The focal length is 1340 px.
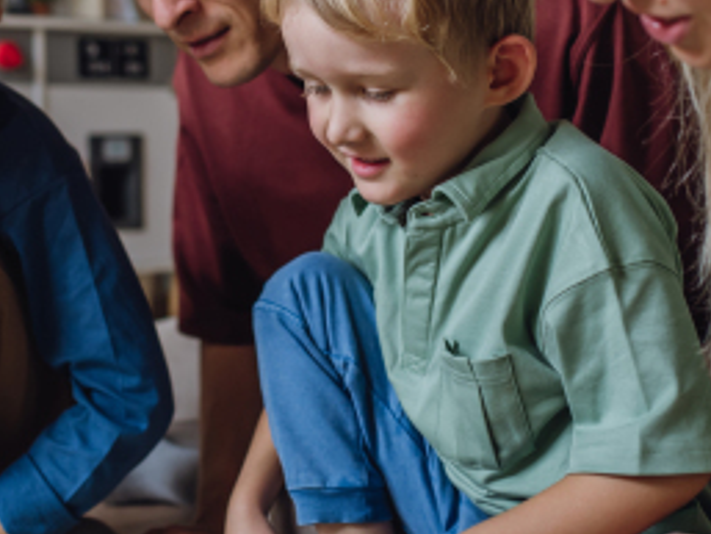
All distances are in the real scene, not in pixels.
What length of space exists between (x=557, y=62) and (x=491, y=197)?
1.04 feet

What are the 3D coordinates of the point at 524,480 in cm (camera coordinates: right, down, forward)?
(13, 17, 107)

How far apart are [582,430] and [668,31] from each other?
0.38 meters

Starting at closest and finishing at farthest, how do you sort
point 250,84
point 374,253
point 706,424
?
point 706,424 → point 374,253 → point 250,84

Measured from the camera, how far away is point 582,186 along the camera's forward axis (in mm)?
1035

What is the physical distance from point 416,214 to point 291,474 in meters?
0.25

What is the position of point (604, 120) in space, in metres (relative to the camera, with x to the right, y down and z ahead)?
(0.25, -0.15, 1.34)

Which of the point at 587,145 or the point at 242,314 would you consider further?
the point at 242,314

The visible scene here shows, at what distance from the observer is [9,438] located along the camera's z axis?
1370mm

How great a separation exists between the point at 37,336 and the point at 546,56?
589 mm

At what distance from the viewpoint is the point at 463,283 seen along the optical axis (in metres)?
1.09

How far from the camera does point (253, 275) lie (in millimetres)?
1605

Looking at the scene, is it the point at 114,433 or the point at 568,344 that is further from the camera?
the point at 114,433

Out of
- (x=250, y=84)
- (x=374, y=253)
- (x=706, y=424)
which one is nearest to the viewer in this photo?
(x=706, y=424)

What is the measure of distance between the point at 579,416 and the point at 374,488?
0.73 feet

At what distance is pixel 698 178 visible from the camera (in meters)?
1.30

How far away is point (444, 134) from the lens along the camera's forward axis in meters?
1.08

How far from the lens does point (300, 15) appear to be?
110 cm

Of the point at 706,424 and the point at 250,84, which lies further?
the point at 250,84

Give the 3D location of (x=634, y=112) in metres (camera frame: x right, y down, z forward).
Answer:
(0.28, -0.15, 1.32)

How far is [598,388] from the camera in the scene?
101 centimetres

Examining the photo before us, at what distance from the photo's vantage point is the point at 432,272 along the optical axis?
43.5 inches

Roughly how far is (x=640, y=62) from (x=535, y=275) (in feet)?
1.22
